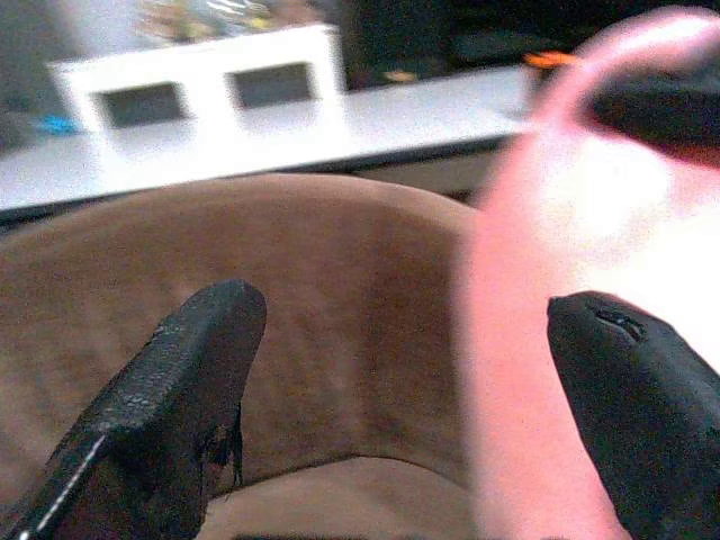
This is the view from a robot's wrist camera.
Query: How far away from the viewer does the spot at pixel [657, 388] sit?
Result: About 6.7 centimeters.
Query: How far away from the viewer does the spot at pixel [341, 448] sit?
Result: About 60.5 centimeters.
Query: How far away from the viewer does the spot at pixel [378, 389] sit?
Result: About 55.6 centimeters.
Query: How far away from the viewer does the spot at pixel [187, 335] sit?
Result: About 7.2 centimeters.
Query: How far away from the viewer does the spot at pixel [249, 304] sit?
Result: About 9.2 centimeters.
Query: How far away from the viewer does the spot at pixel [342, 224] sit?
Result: About 55.6 centimeters.
